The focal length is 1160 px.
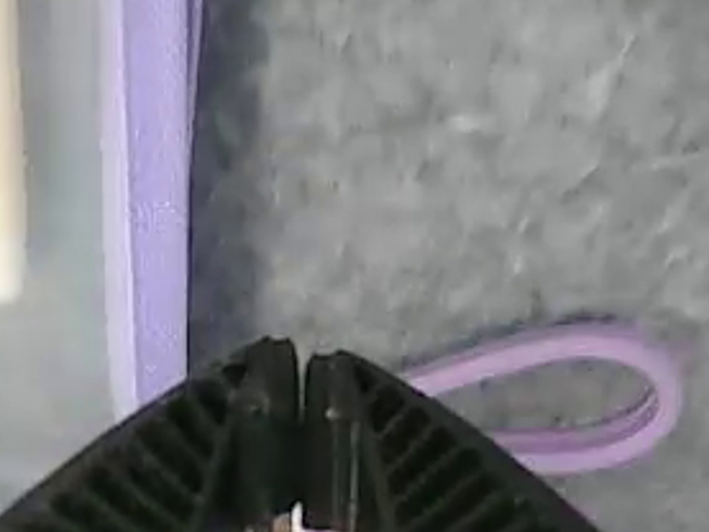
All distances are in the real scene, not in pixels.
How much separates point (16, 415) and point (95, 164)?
6.8 centimetres

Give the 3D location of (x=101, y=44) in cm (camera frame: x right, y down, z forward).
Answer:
(-4.2, -3.7, 19.1)

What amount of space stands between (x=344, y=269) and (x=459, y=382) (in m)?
0.033

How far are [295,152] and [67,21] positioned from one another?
0.146ft

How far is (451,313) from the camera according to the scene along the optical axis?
8.82 inches

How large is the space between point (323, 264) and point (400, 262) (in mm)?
14

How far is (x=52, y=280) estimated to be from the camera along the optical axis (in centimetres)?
22.3

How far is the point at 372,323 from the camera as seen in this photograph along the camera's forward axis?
0.743ft

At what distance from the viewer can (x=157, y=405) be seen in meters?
0.121

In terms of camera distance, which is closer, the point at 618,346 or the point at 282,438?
the point at 282,438

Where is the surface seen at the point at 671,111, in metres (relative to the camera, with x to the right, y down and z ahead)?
(0.054, -0.026, 0.196)

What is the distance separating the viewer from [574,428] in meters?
0.242

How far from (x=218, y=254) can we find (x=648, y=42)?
87mm

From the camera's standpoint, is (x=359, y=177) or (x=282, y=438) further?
(x=359, y=177)

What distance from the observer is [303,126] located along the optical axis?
200 millimetres

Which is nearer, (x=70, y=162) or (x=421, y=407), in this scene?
(x=421, y=407)

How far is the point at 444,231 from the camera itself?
212mm

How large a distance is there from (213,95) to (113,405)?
7.4 centimetres

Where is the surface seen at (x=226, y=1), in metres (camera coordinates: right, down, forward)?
(-0.021, -0.043, 0.186)

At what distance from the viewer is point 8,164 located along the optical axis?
0.206 meters

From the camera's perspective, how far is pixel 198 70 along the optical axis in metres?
0.192
